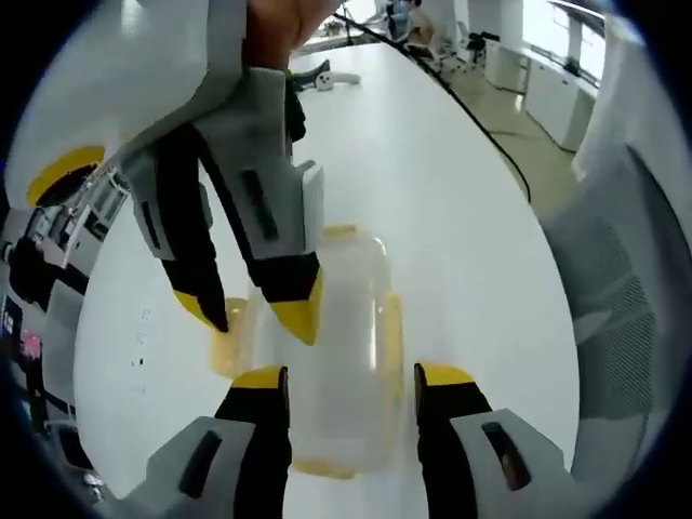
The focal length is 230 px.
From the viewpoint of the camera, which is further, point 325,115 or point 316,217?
point 325,115

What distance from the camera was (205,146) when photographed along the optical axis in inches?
2.23

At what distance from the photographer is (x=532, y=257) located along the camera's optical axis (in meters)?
0.208

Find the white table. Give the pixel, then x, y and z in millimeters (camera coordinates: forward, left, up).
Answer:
[454, 195], at (269, -134, 84)

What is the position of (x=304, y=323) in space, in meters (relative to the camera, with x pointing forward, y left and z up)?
(0.106, 0.023, -0.031)

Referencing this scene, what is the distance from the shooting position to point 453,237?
23.9 cm

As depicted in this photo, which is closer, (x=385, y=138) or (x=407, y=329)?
(x=407, y=329)

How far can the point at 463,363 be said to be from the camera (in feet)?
0.574

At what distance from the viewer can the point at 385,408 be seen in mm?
169

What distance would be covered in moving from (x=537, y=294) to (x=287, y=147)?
0.265 meters

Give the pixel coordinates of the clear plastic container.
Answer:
(344, 324)

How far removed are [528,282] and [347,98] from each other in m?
0.552

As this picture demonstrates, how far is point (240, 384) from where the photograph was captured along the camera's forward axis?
7.9cm

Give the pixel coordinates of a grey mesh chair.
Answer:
(622, 324)

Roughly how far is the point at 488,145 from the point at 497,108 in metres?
2.577

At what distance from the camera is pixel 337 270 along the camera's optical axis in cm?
24.3

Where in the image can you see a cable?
[456, 103]

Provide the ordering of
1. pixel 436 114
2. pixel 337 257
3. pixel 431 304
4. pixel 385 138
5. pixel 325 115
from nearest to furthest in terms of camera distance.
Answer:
pixel 431 304 < pixel 337 257 < pixel 385 138 < pixel 436 114 < pixel 325 115

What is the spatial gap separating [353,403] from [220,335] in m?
0.125

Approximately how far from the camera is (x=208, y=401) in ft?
0.611

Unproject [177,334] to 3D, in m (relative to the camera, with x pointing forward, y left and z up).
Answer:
(0.233, 0.236, -0.101)
